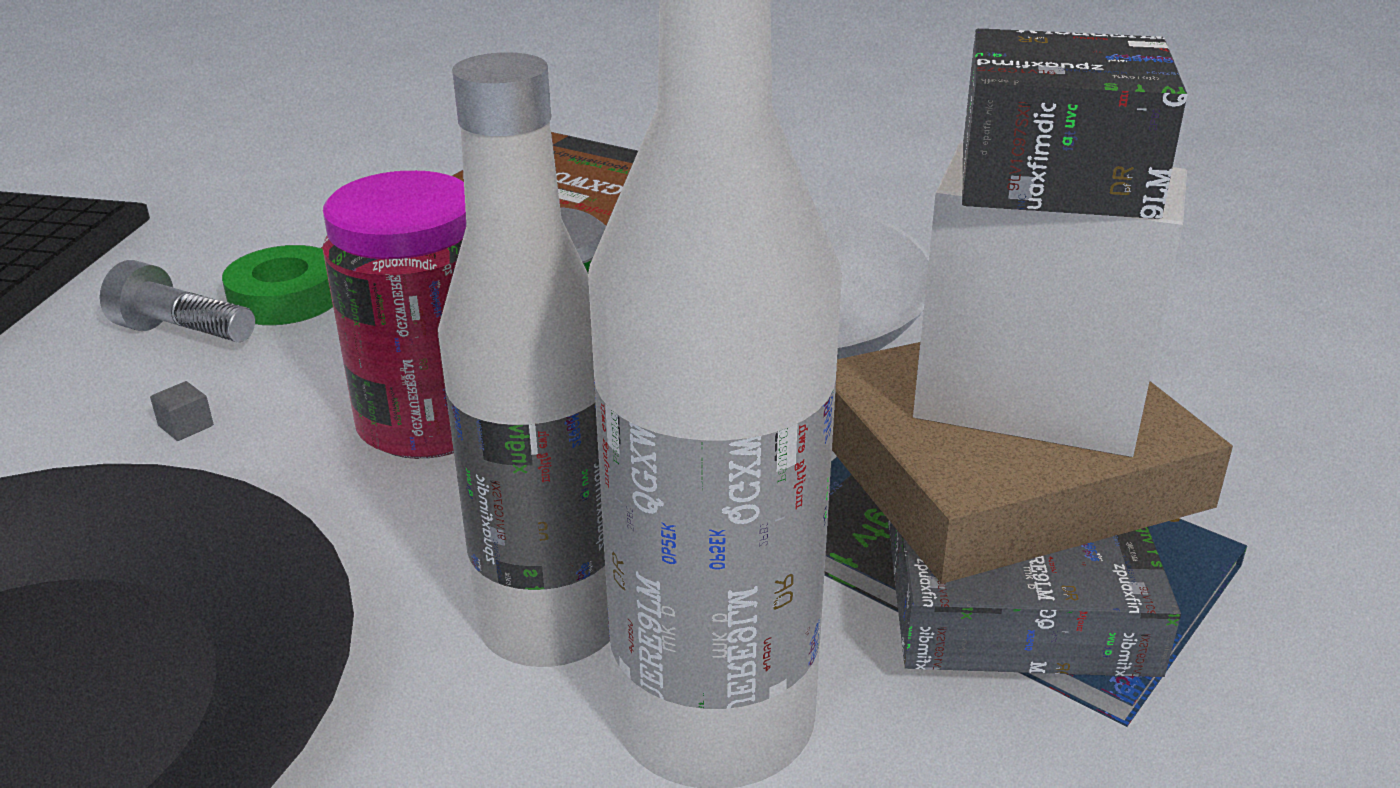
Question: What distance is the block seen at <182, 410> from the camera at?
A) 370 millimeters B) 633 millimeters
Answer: B

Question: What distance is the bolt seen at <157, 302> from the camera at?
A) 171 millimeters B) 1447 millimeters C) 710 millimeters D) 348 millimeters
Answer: C

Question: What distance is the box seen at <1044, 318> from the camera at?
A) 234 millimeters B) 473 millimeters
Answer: B

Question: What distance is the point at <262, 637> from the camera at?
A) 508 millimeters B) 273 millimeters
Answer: A

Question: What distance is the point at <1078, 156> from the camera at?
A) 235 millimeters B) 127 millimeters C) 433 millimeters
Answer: C

